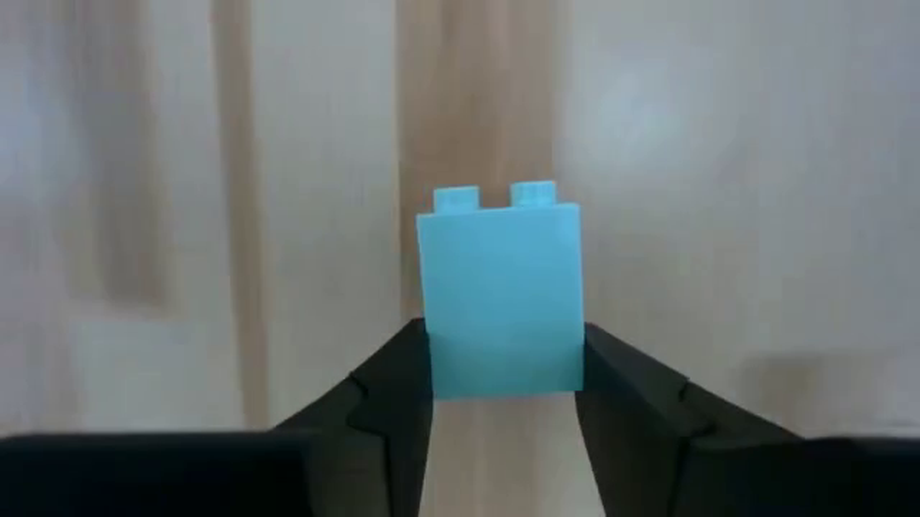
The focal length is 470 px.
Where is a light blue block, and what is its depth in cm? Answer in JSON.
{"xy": [499, 253], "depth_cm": 8.9}
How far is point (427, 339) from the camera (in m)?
0.094
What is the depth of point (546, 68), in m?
0.113
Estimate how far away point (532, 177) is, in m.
0.117
